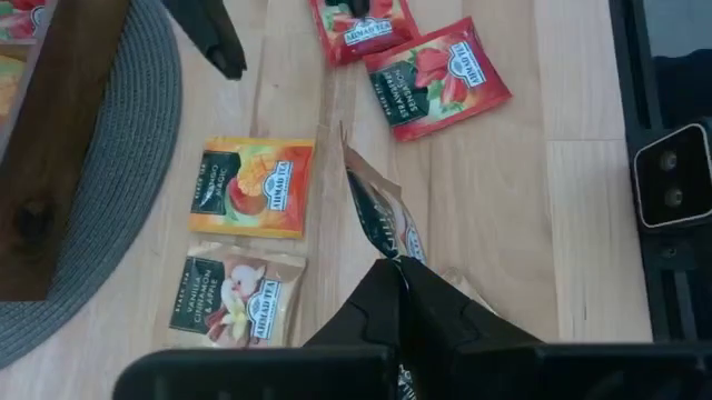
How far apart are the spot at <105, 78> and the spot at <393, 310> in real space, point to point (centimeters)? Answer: 29.6 centimeters
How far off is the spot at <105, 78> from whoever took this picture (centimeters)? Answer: 26.3 centimeters
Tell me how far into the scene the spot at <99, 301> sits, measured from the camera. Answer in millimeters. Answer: 225 millimeters
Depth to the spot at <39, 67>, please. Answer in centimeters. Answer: 21.7 centimeters
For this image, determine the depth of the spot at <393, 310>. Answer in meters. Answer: 0.071 meters
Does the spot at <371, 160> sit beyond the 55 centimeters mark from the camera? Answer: no
